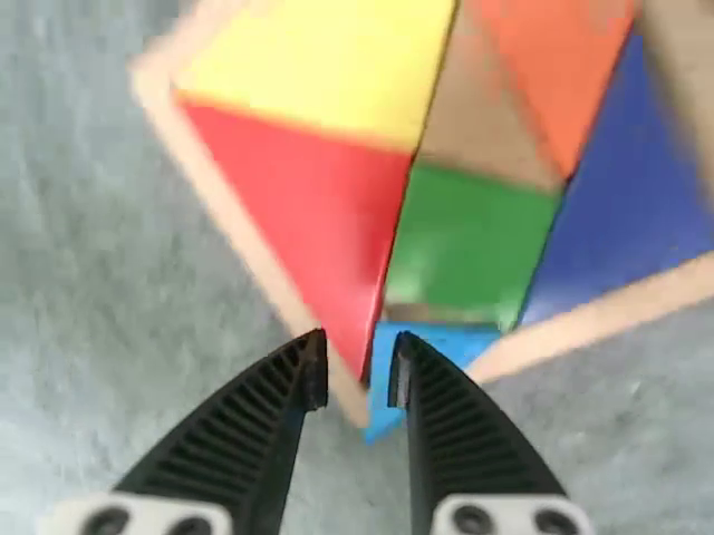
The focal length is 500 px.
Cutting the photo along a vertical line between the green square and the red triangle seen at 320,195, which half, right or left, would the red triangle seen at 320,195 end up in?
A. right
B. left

B

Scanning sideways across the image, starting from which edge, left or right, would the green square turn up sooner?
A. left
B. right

B

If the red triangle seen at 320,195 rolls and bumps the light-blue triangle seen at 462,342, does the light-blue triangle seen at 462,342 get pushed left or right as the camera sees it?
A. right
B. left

A

